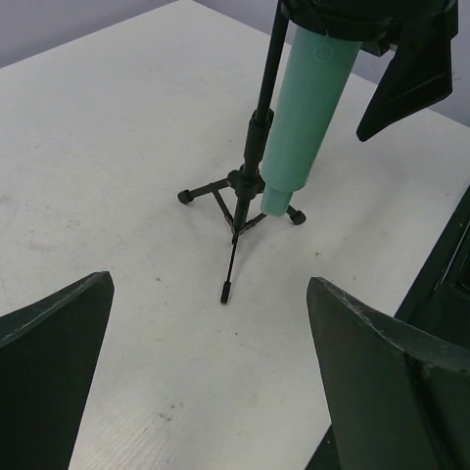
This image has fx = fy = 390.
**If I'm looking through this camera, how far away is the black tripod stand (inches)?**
~15.0 inches.

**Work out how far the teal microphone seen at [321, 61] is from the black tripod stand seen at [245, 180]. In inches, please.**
~7.8 inches.

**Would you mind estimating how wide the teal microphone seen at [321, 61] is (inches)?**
~1.2 inches.

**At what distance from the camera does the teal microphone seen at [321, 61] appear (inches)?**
~7.3 inches.

